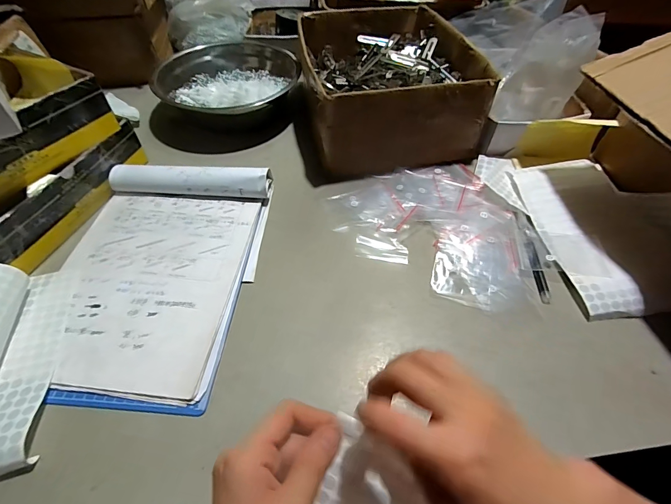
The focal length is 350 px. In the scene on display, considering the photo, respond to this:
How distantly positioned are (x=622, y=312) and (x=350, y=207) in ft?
1.110

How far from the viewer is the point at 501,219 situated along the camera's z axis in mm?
473

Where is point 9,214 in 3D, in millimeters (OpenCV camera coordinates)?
(-354, -41, 384)

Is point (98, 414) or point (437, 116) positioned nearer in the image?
point (98, 414)

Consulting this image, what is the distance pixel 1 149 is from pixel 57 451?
30.7 centimetres

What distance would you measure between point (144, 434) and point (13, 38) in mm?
588

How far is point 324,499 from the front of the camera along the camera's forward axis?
0.260 meters

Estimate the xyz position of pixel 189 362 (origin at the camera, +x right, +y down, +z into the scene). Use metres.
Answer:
(-0.145, 0.110, 0.352)

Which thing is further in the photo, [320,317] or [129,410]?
[320,317]

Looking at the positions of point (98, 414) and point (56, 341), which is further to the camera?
point (56, 341)

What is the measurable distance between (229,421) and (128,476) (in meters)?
0.088

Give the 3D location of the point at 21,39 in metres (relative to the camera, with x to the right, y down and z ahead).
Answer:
(-0.465, -0.314, 0.523)

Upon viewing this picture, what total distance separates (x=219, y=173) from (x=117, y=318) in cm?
21.8

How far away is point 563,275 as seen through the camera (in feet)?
1.378

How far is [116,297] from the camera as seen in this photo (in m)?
0.396

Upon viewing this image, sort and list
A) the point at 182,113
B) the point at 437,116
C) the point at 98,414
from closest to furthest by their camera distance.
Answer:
the point at 98,414 → the point at 437,116 → the point at 182,113

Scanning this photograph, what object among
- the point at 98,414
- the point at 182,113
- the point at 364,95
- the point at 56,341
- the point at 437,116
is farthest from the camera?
the point at 182,113

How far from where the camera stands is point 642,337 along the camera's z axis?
377 millimetres

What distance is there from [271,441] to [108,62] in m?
0.739

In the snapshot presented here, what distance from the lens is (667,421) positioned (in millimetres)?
335

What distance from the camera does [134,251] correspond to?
437 mm

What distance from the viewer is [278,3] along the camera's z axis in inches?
33.05

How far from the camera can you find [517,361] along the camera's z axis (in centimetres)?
36.4
